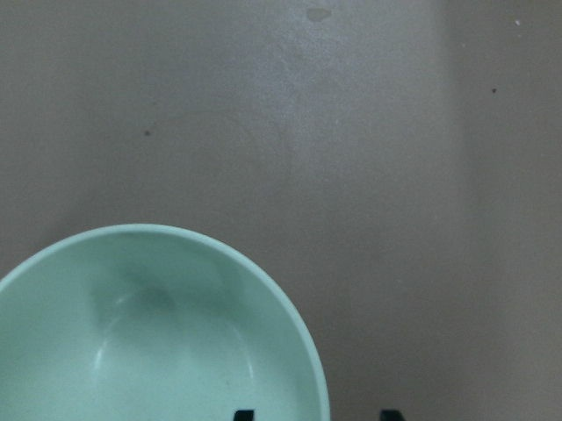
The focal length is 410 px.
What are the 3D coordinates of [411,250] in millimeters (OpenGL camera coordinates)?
(64, -20, -201)

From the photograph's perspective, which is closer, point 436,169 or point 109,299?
point 109,299

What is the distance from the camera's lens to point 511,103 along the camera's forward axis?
0.214 metres

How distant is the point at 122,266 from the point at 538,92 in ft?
0.738

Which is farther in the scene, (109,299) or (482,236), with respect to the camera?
(482,236)

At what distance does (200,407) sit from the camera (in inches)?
7.25

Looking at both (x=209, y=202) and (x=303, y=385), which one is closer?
(x=303, y=385)

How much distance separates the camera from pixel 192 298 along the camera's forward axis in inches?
7.34

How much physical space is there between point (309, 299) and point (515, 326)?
100 millimetres

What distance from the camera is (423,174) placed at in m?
0.207

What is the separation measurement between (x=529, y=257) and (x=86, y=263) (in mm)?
204

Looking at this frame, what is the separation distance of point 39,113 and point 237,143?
105 millimetres

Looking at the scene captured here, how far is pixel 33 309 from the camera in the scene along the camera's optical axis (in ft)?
0.521

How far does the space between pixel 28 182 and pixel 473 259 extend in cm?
22.6

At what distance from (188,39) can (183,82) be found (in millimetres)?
25

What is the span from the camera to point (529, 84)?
21.6cm

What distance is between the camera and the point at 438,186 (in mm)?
207

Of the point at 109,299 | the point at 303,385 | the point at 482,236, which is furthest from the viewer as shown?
the point at 482,236

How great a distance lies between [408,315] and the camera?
19.6 cm

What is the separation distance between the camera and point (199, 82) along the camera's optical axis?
214 millimetres

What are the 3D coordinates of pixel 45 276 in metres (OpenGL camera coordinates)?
(-0.089, -0.025, -0.152)

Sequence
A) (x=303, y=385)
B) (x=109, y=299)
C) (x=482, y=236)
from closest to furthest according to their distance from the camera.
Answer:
(x=303, y=385) → (x=109, y=299) → (x=482, y=236)

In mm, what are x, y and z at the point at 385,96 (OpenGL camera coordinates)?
(55, 60, -214)
